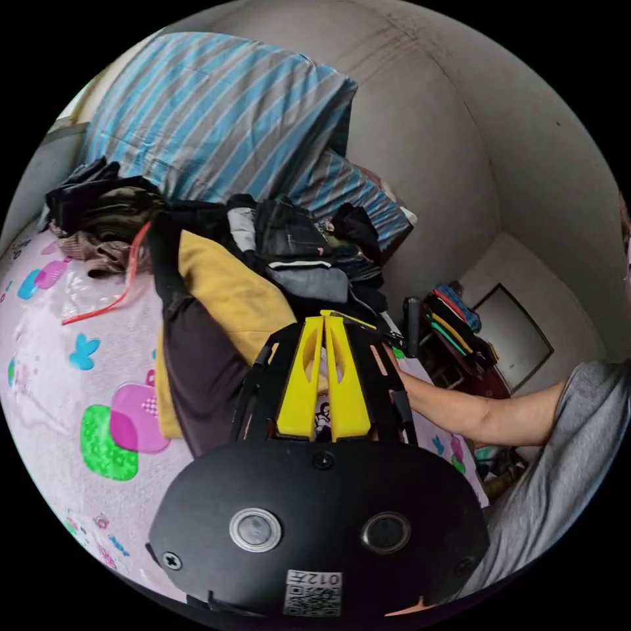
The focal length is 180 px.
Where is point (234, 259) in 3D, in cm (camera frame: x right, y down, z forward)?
(-26.9, -19.8, 55.4)

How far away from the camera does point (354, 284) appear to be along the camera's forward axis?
115.7cm

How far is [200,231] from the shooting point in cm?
69.8

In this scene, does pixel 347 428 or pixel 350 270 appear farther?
pixel 350 270

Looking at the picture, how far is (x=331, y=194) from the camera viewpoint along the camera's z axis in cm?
101.0

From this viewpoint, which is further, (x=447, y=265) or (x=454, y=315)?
(x=447, y=265)

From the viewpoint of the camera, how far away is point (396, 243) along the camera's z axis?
143.0 centimetres

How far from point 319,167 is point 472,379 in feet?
7.961

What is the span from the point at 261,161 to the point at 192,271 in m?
0.680

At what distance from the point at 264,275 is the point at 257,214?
343 mm

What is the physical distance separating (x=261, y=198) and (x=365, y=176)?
69.8 cm

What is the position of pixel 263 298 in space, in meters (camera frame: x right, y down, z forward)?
(-0.162, -0.065, 0.548)

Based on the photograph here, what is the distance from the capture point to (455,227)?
7.262 ft

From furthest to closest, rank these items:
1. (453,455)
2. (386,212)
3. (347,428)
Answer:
1. (386,212)
2. (453,455)
3. (347,428)

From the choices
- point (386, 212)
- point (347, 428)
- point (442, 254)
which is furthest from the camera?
point (442, 254)

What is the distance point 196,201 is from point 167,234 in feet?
1.511

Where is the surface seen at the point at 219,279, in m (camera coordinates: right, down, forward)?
(-0.284, -0.118, 0.486)

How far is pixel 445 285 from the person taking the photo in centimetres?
303.4

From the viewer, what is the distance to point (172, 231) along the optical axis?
433 mm

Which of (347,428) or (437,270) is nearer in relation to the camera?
(347,428)

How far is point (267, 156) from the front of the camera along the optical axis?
680mm

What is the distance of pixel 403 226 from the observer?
1.320 metres

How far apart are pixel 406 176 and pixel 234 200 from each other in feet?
6.056
